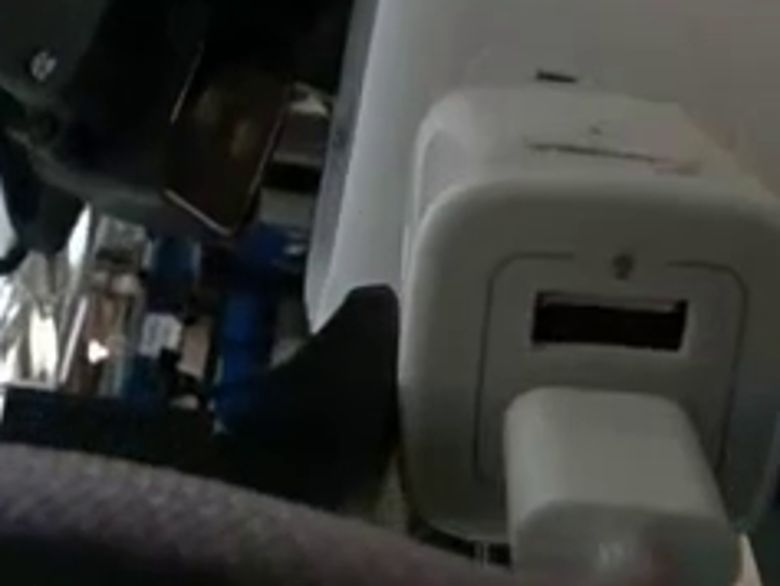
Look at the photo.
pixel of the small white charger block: (587, 317)
